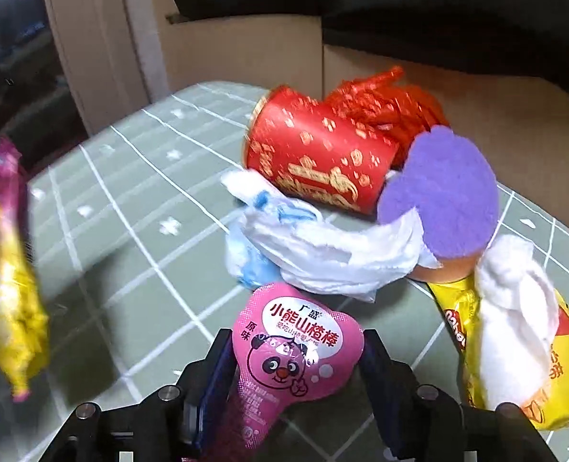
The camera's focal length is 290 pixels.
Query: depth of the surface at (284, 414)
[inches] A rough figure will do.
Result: 4
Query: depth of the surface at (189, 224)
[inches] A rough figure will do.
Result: 7
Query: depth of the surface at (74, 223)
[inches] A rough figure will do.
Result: 8
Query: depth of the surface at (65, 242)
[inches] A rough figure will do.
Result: 7
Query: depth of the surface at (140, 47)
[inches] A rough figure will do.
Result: 21
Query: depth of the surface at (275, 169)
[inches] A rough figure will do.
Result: 7
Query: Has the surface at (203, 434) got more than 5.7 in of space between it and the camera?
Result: nope
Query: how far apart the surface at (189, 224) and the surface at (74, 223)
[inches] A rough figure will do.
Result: 5
